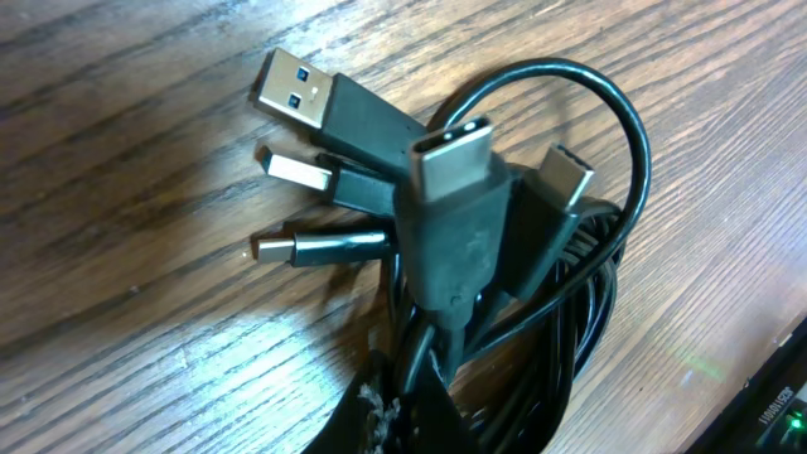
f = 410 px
To point the jaws dead-on at the USB plug at (362, 130), how much should they move horizontally and vertically in the end effector's frame? A rough figure will do. Don't use digits. -> Left: zero inches, up: two inches.
What's the camera depth reading for the USB plug at (362, 130)? A rough figure will do. Don't use digits. -> Three inches.
